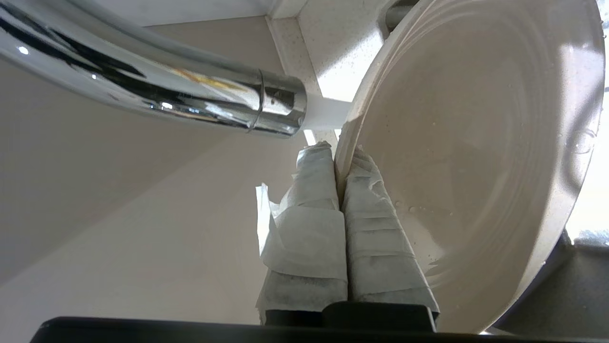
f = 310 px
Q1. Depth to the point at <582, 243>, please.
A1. About 42.0 centimetres.

